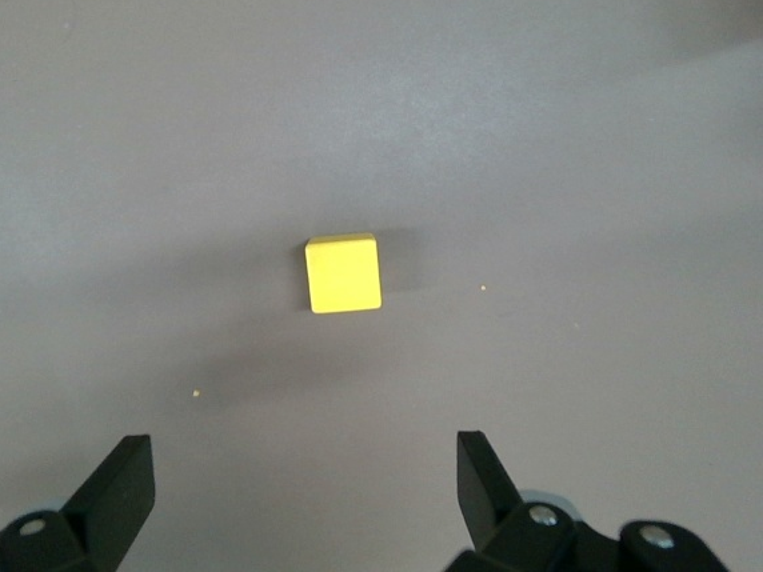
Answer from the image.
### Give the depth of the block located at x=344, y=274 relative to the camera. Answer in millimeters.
Roughly 356 millimeters

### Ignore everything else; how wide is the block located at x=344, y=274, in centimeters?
Roughly 5.0 centimeters

